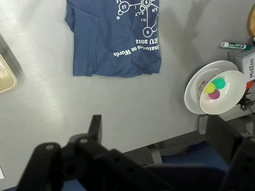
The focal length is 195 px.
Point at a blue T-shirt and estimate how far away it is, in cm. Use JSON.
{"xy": [115, 39], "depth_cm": 54.9}
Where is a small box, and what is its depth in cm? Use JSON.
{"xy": [250, 63], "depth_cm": 67.1}
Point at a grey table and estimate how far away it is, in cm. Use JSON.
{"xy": [46, 127], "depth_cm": 67.4}
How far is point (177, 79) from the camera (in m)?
0.694
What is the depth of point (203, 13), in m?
0.594
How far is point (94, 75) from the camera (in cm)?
61.8
